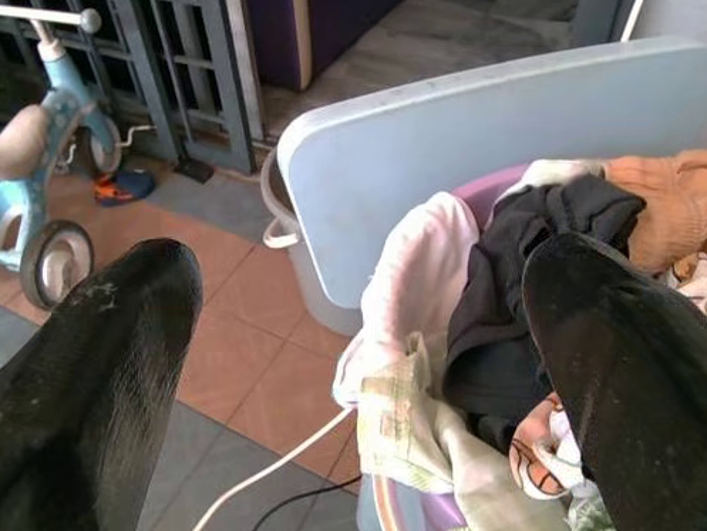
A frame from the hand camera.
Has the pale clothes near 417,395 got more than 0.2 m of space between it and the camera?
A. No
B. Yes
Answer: B
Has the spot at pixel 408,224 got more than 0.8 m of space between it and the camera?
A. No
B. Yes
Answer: A
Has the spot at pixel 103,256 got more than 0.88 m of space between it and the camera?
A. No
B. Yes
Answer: B
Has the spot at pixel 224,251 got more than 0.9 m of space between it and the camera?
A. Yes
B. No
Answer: A
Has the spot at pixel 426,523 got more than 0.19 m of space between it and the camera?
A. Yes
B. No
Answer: A
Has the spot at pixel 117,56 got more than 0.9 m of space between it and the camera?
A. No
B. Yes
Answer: B
